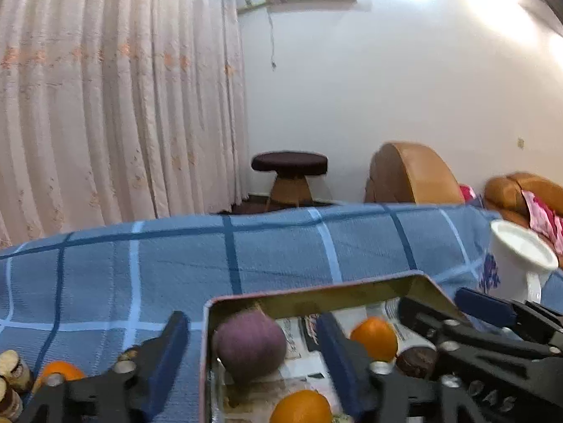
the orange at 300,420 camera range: 4.6 inches
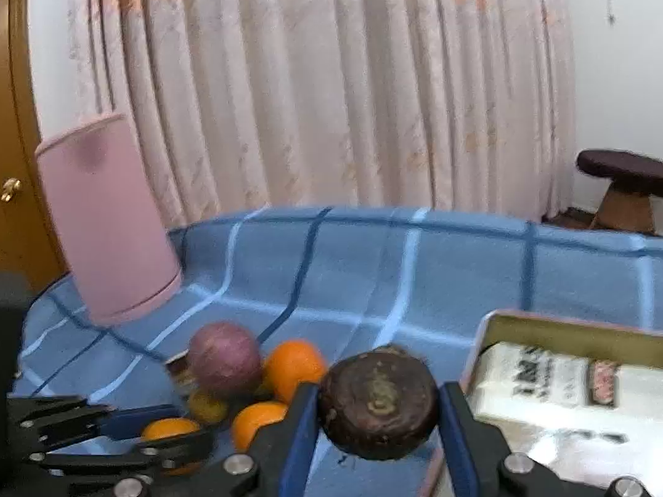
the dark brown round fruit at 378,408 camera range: 4.2 inches
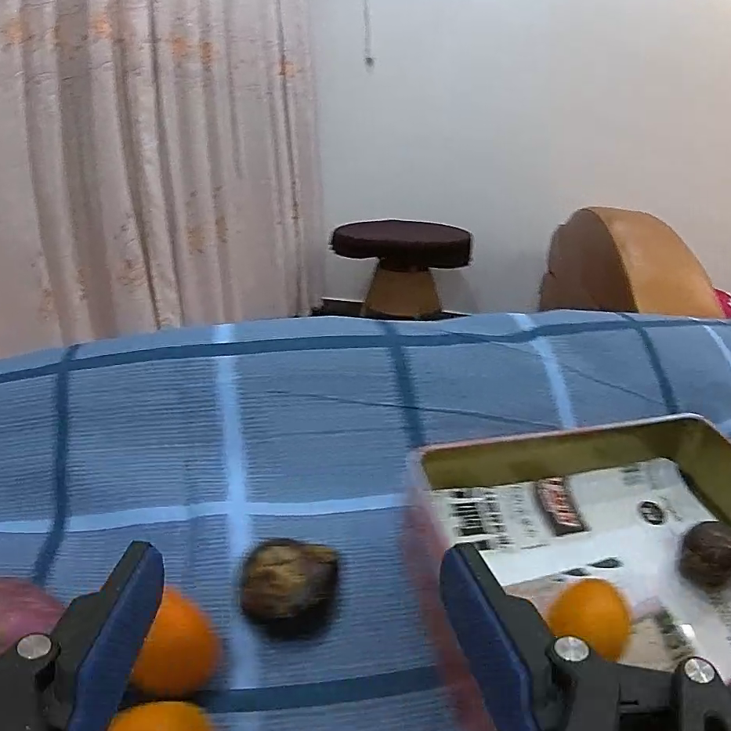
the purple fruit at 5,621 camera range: 4.6 inches
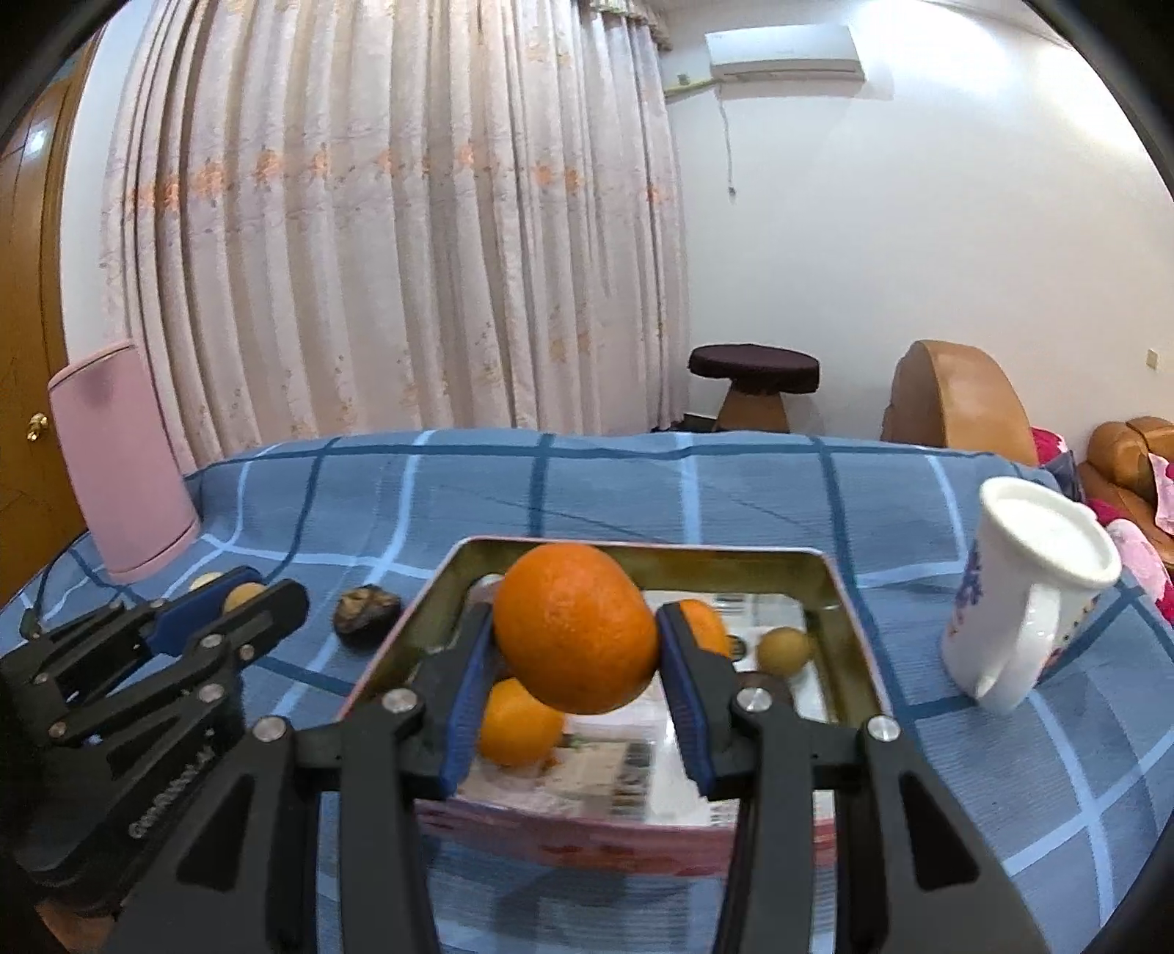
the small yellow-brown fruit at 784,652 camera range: 7.3 inches
